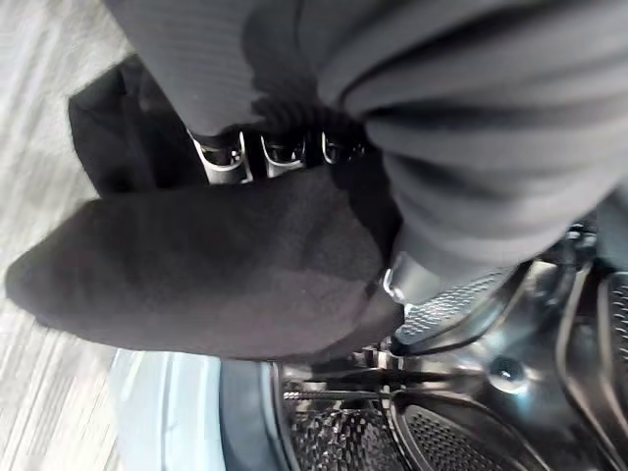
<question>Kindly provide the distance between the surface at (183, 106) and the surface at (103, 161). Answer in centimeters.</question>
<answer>11 centimeters.</answer>
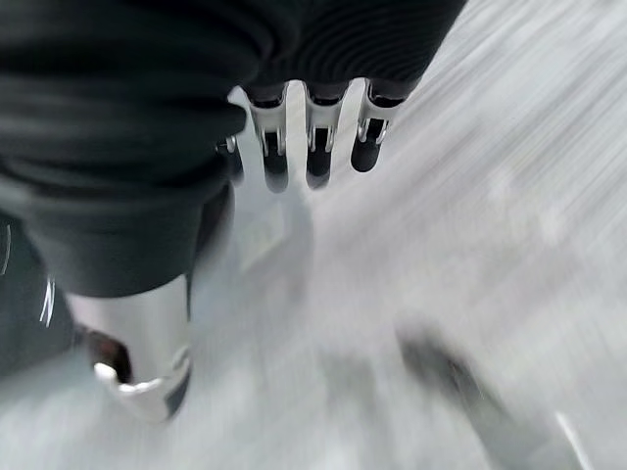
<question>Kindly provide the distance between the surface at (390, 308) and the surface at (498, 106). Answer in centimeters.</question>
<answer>43 centimeters.</answer>
